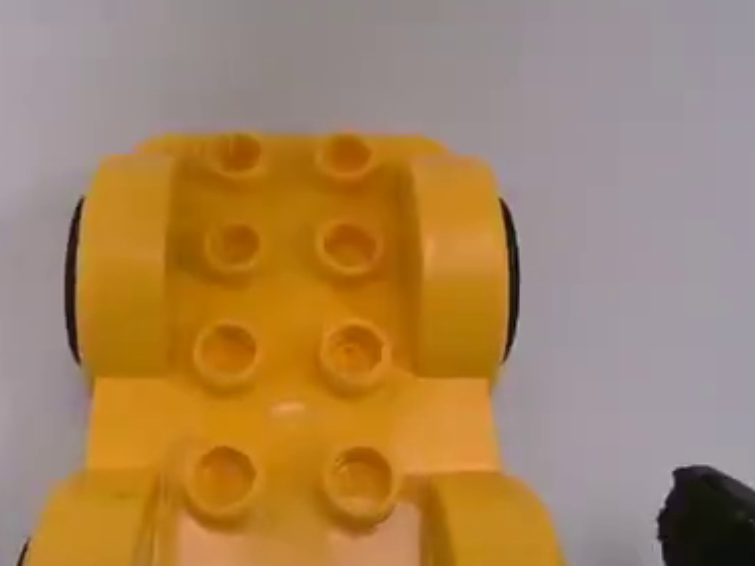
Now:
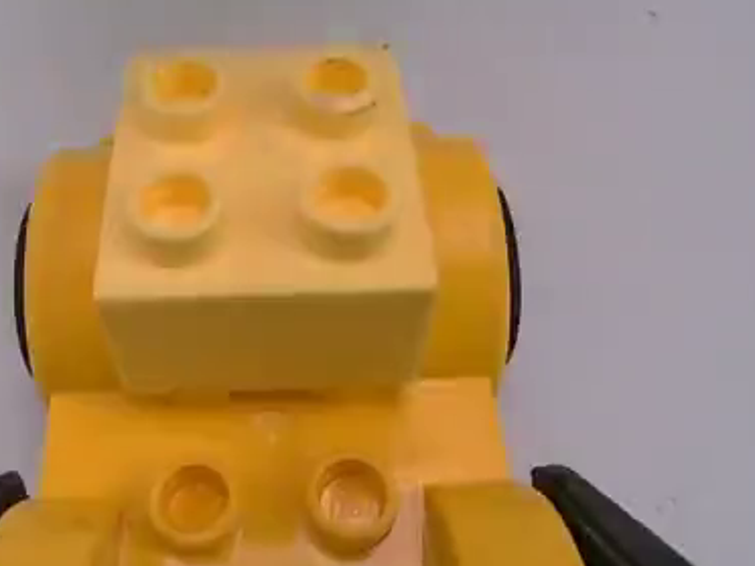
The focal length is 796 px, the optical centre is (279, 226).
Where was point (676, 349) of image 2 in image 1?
out of view
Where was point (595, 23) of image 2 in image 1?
[727, 68]
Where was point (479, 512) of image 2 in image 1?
on the gripper
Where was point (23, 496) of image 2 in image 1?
on the gripper
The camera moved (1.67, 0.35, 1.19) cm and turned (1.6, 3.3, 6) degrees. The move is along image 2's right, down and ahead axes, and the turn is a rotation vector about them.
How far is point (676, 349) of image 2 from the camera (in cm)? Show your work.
Match in image 1: out of view, so can't triangulate
Depth ~ 11.8 cm
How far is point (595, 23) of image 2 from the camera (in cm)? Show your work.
Match in image 1: (727, 68)
Lens distortion: small
Corrected for the turn = (727, 68) rotated by (-1.6, -3.3, -6) degrees = (649, 53)
Shift in x = 649 - 595 = 54 px
Pixels from centre = 649 - 279 = 370 px
Depth = (focal length * move right - pixels from centre * move ahead) / shift = (796 * 1.67 - 370 * 1.19) / 54 = (1329.32 - 440.3) / 54 = 889.02 / 54 = 16.5 cm
